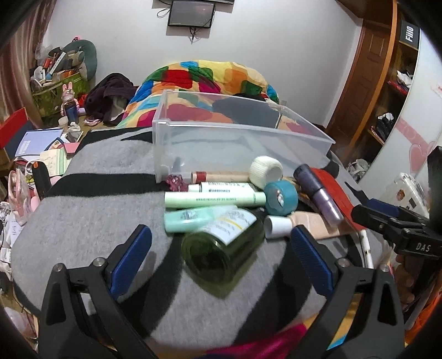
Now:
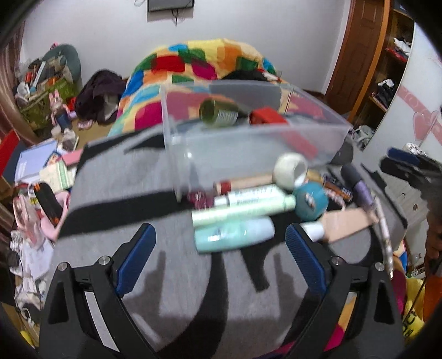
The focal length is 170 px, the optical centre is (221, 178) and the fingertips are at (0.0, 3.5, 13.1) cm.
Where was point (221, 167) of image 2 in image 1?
[202, 160]
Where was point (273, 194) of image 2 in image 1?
[245, 189]
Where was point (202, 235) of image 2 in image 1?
[172, 217]
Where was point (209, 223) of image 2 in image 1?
[179, 204]
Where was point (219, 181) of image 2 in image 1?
[196, 171]
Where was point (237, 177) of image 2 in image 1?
[214, 171]
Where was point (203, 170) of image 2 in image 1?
[184, 159]
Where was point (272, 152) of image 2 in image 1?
[253, 155]
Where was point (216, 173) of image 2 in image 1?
[196, 165]
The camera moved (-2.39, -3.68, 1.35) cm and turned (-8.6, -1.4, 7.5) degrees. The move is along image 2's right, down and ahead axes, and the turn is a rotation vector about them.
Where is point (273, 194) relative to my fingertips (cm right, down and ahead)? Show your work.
Same point in image 1: (245, 189)
Lens distortion: small
With the camera's turn undone = (245, 189) rotated by (8.6, 1.4, -7.5) degrees = (249, 160)
Shift in y = 160 - 194 = -34 px
Pixels from centre = 160 - 178 = -18 px
Depth = (focal length * move down - pixels from centre * move ahead) / shift = (170 * (-3.68) - (-18) * 1.35) / (-34) = (-625.6 - (-24.3)) / (-34) = -601.3 / (-34) = 17.7 cm
Right of the camera: about 5.7 cm
Down from the camera: about 1.8 cm
Offset = (right, down, depth) - fingertips = (5.7, 1.8, 17.7) - (0.0, 3.5, 13.1) = (5.7, -1.7, 4.6) cm
Between the fingers? no
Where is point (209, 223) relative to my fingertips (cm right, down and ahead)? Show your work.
Same point in image 1: (179, 204)
Lens distortion: small
With the camera's turn undone = (179, 204) rotated by (8.6, 1.4, -7.5) degrees = (186, 183)
Shift in y = 183 - 223 = -40 px
Pixels from centre = 183 - 178 = 5 px
Depth = (focal length * move down - pixels from centre * move ahead) / shift = (170 * (-3.68) - 5 * 1.35) / (-40) = (-625.6 - 6.75) / (-40) = -632.35 / (-40) = 15.8 cm
Right of the camera = (x - centre x) * depth / focal length = (209 - 221) * 15.8 / 170 = -1.1 cm
Down from the camera = (y - centre y) * depth / focal length = (223 - 178) * 15.8 / 170 = 4.2 cm
Offset = (right, down, depth) - fingertips = (-1.1, 4.2, 15.8) - (0.0, 3.5, 13.1) = (-1.1, 0.7, 2.7) cm
Between the fingers? no
